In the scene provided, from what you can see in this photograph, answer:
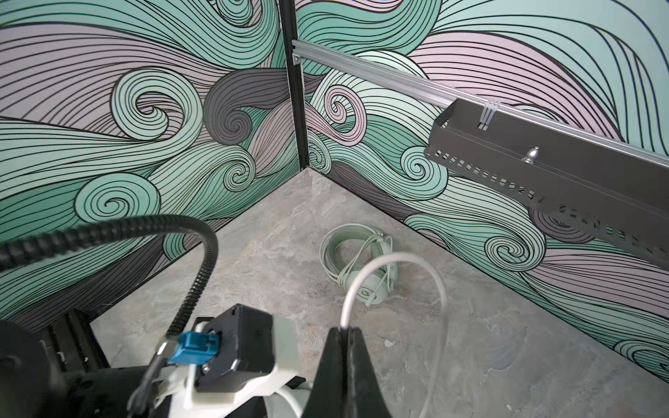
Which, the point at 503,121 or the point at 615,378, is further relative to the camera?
the point at 615,378

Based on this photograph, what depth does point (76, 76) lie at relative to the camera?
15.92 inches

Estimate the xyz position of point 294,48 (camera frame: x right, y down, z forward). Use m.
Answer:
(-0.141, -0.418, 0.669)

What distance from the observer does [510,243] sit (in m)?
0.59

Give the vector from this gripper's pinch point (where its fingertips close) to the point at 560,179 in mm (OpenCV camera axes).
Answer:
(289, -83, 219)

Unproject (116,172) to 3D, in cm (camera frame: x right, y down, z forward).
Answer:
(-49.1, -6.7, 50.6)

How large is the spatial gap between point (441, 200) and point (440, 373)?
0.39 metres

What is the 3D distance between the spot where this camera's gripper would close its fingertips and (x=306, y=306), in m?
0.53

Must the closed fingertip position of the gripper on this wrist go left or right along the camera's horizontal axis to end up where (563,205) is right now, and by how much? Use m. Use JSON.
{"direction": "right", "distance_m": 0.306}

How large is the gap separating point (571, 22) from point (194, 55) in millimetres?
688

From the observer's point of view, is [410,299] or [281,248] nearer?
[410,299]

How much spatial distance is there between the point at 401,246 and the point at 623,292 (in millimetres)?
462

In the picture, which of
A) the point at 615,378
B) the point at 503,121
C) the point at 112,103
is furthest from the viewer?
the point at 615,378

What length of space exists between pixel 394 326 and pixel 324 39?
2.296ft

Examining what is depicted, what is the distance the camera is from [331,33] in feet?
1.96

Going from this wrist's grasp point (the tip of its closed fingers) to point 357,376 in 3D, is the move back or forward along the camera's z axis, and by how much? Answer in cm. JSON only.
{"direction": "back", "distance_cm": 2.2}

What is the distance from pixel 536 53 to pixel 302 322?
2.166 ft

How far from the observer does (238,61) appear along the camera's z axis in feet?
1.97

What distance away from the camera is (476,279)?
0.64m

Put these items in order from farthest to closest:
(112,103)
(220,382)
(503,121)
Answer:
1. (112,103)
2. (503,121)
3. (220,382)

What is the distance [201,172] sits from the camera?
65.5 cm

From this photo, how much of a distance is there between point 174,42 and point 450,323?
841mm

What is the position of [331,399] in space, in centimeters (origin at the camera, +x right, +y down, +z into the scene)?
(-0.4, 5.0, 6.5)

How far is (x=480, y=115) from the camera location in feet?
1.45

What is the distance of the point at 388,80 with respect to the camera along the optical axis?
531 millimetres

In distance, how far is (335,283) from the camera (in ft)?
2.03

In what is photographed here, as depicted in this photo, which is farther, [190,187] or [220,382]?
[190,187]
